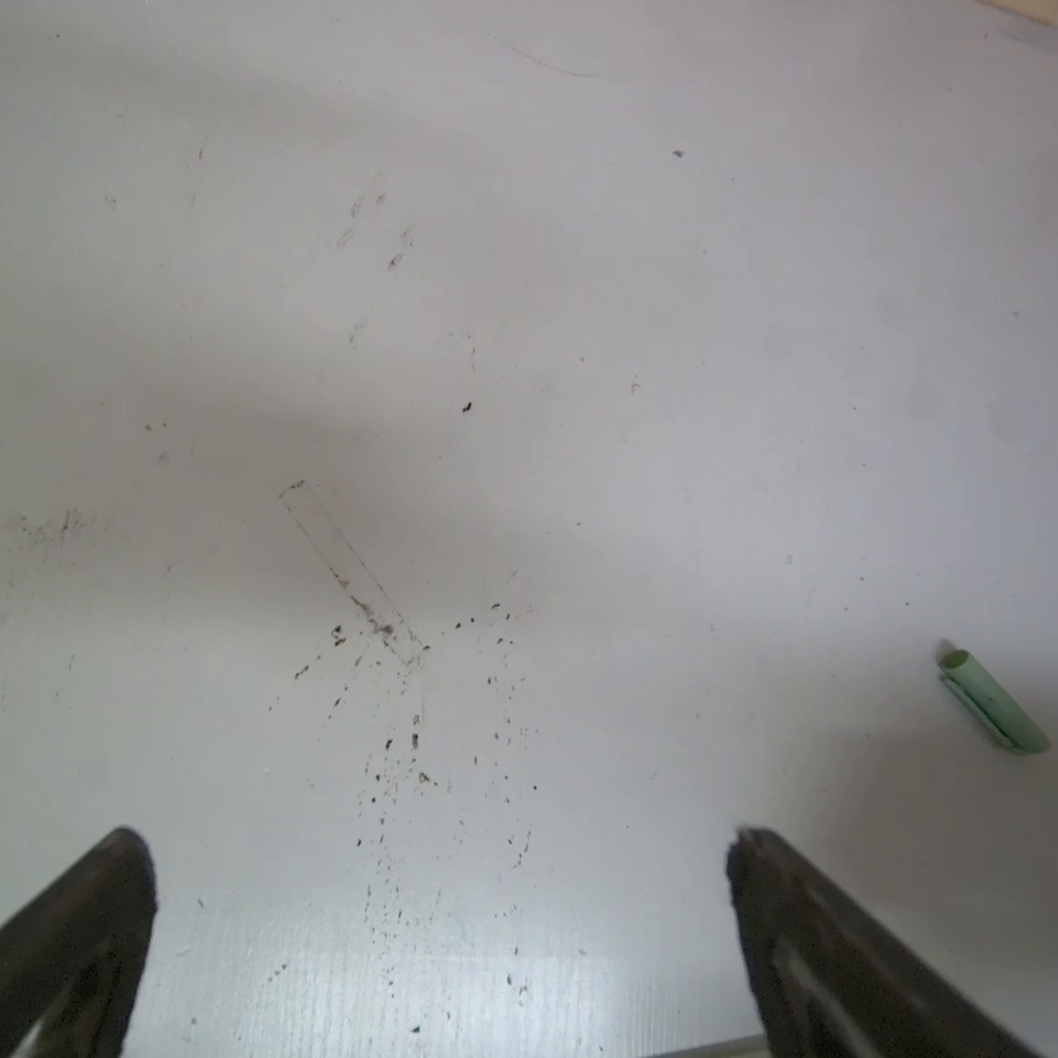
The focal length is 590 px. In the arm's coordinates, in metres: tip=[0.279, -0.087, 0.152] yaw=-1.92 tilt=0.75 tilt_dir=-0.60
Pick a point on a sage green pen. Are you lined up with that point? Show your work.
Sage green pen: pixel (990, 703)
Spot straight below the gripper: (357, 764)
Offset right in the picture ≈ 0.297 m
Offset up in the picture ≈ 0.019 m
Picture right, in the arm's axes = (cos(yaw), sin(yaw)) = (cos(-1.92), sin(-1.92)) = (-0.342, -0.940)
Picture up, in the arm's axes = (-sin(yaw), cos(yaw)) = (0.940, -0.342)
Move = offset right × picture right + offset up × picture up = 0.297 × (-0.342, -0.940) + 0.019 × (0.940, -0.342) = (-0.084, -0.286) m
Target = tip + move = (0.279, -0.087) + (-0.084, -0.286) = (0.195, -0.373) m
Distance to move = √((-0.084)² + (-0.286)²) = 0.298 m
Lined up (within 0.02 m)? 0.298 ≥ 0.02, so no
